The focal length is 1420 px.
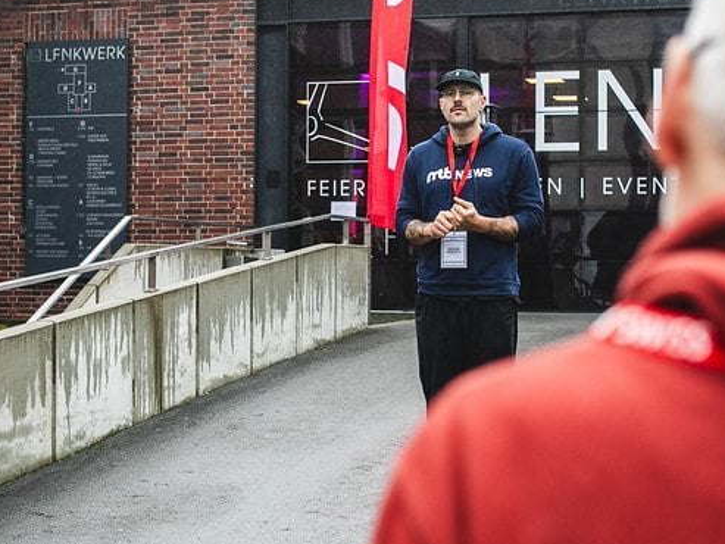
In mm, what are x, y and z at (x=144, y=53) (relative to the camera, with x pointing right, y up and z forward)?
(-2566, 2576, 16643)

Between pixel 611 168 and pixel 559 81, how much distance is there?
43.7 inches

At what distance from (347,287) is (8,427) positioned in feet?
19.8

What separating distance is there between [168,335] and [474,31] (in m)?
6.77

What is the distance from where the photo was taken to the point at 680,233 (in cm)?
114

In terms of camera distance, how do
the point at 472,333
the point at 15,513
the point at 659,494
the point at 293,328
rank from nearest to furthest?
the point at 659,494, the point at 472,333, the point at 15,513, the point at 293,328

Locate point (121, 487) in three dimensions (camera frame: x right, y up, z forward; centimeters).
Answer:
(-139, -124, 822)

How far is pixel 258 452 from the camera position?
8937 millimetres

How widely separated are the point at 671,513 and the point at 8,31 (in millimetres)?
17023

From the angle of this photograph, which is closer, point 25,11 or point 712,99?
point 712,99

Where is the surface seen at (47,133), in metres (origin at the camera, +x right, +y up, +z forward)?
(-3.79, 1.68, 17.03)

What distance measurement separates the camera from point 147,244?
52.1ft

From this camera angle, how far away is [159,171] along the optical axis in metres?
16.6

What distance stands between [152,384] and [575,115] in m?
6.98

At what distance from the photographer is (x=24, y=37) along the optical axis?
1711cm

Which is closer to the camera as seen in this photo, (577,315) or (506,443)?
(506,443)

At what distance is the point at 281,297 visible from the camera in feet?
40.3

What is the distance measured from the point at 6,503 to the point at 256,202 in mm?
8524

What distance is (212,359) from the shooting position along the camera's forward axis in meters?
11.0

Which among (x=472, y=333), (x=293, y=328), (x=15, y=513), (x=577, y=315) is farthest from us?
(x=577, y=315)

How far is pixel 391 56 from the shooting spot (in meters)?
12.1

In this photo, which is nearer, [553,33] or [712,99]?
[712,99]

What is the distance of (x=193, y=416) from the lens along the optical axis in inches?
396
